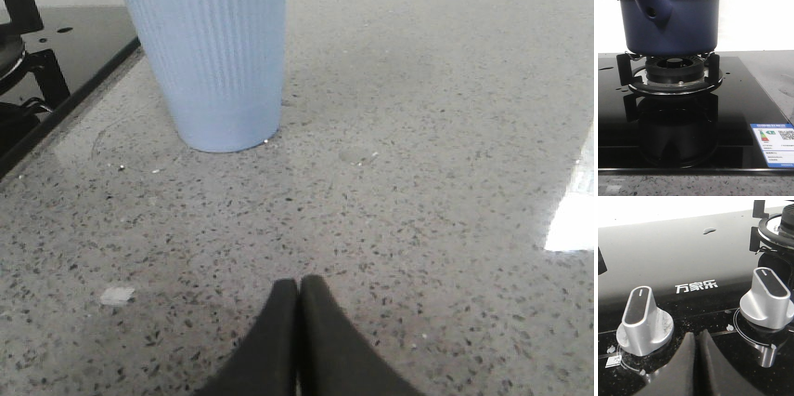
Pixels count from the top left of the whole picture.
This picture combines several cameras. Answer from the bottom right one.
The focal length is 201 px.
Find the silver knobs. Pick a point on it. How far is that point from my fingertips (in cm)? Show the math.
Where the fingertips would meet: at (696, 347), depth ~ 11.6 cm
Silver knobs: at (643, 320), depth ~ 13.0 cm
Forward = object depth - fingertip depth = 13.0 - 11.6 = 1.4 cm
Right of the fingertips ~ -3.4 cm
Down from the fingertips ~ -1.3 cm
Total distance = sqrt(forward**2 + right**2 + down**2) = sqrt(1.4**2 + (-3.4)**2 + (-1.3)**2) = 3.9 cm
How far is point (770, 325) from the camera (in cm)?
15.0
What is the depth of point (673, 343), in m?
0.17
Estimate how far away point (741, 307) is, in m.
0.17
